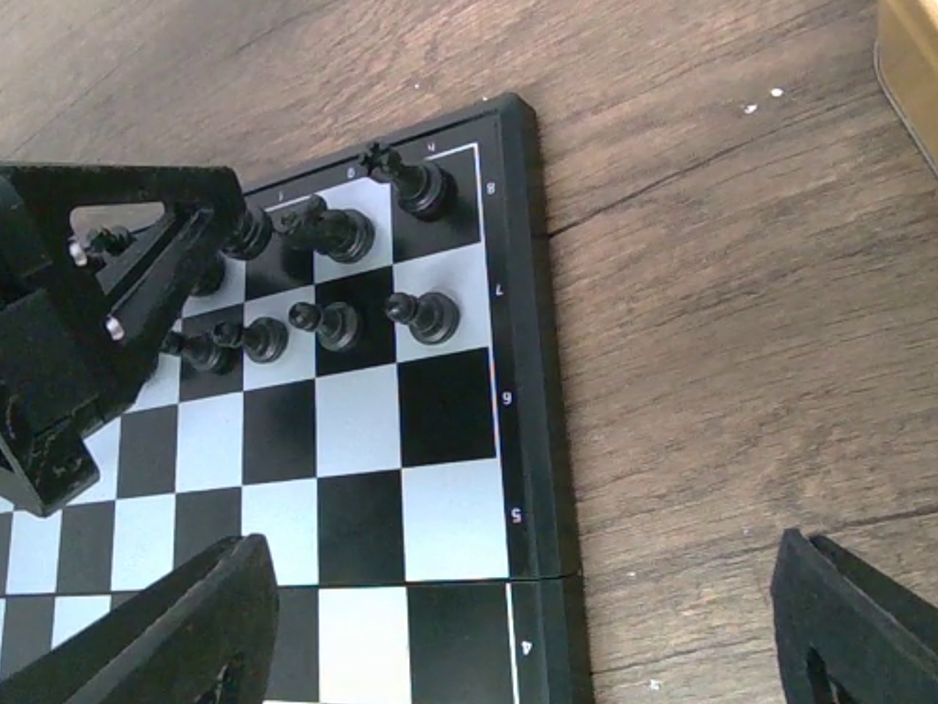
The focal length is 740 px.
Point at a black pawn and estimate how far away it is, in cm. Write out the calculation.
Position in the image: (429, 316)
Endpoints: (421, 295), (424, 343)
Size in the image = √((424 - 421)² + (343 - 295)²) = 48 px
Real size ≈ 1.4 cm
Distance = focal length · real size / size in the image = 740 · 1.4 / 48 = 21.6 cm
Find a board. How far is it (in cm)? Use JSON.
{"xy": [399, 472], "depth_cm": 21.6}
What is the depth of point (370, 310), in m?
0.233
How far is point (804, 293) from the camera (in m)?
0.191
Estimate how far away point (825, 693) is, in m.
0.082
